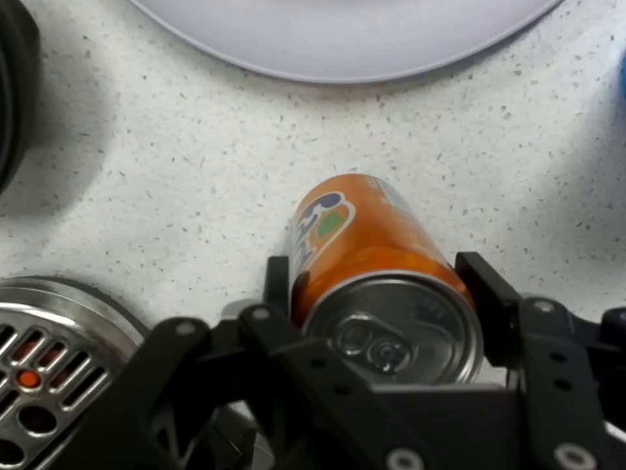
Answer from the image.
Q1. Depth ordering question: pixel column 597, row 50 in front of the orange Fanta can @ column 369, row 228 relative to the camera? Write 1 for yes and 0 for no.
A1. 0

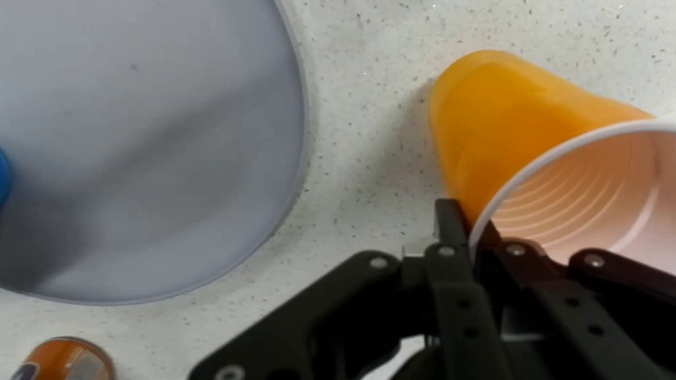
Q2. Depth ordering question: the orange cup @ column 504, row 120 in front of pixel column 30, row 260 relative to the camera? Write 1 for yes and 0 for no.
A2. 1

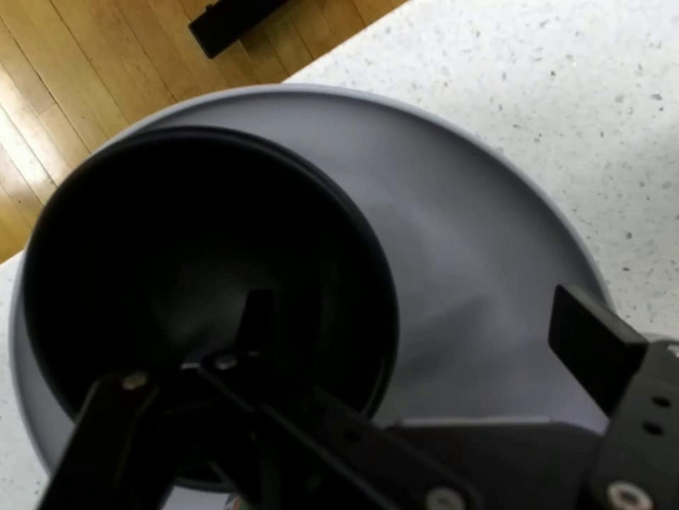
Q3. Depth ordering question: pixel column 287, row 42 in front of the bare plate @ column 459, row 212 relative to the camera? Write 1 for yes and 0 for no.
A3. 0

